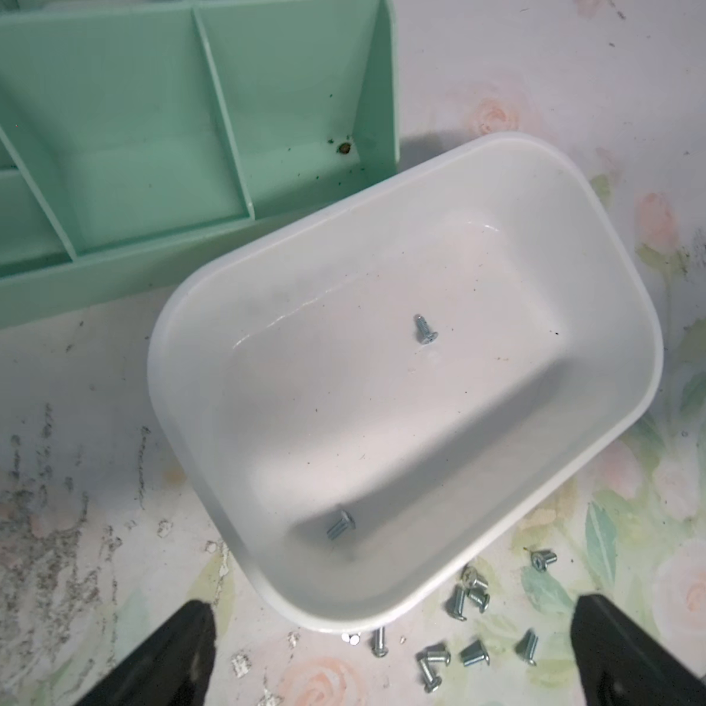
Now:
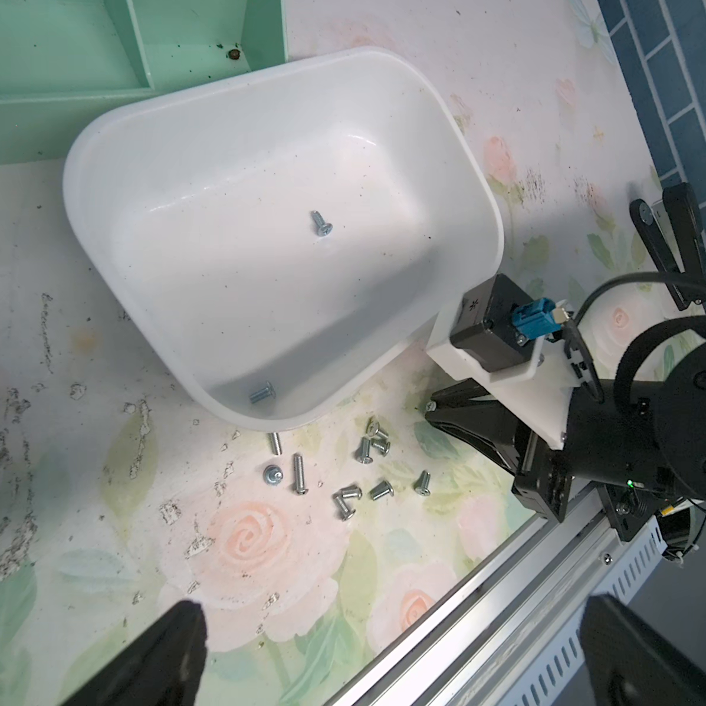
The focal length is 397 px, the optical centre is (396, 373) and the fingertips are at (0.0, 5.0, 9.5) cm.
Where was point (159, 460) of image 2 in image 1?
[235, 605]
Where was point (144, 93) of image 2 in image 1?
[244, 225]
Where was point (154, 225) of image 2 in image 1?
[247, 352]
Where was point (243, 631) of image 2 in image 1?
out of view
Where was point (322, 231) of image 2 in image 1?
[426, 339]
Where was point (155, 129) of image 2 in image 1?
[248, 270]
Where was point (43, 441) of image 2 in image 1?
[130, 581]
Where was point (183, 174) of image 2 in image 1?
[280, 296]
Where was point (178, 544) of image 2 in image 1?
[246, 701]
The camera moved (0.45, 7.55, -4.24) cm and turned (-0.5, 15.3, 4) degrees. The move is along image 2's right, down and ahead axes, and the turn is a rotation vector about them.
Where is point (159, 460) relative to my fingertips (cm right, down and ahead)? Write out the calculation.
In image 1: (235, 605)
Lens distortion: small
Corrected for the turn = (235, 605) rotated by (0.5, -15.3, -4) degrees = (115, 653)
Shift in y = 653 - 460 = 193 px
Pixels from centre = 653 - 373 = 280 px
Depth = (focal length × move down - pixels from centre × move ahead) / shift = (397 × 7.55 - 280 × (-4.24)) / 193 = (2997.35 - (-1187.2)) / 193 = 4184.55 / 193 = 21.7 cm
Right of the camera ≈ -13.0 cm
Down from the camera ≈ 4.4 cm
From the fingertips = (right, down, depth) - fingertips = (-13.0, 4.4, 21.7) - (0.0, 5.0, 9.5) = (-13.0, -0.6, 12.2) cm
Is that point where the fingertips would close? no
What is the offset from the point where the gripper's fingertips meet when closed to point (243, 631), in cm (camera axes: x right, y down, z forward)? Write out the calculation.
In image 1: out of view, so can't triangulate
Depth by eye ≈ 23.5 cm
Right of the camera ≈ -9.0 cm
Down from the camera ≈ 14.3 cm
From the fingertips = (right, down, depth) - fingertips = (-9.0, 14.3, 23.5) - (0.0, 5.0, 9.5) = (-9.0, 9.3, 14.0) cm
Is that point where the fingertips would close? no
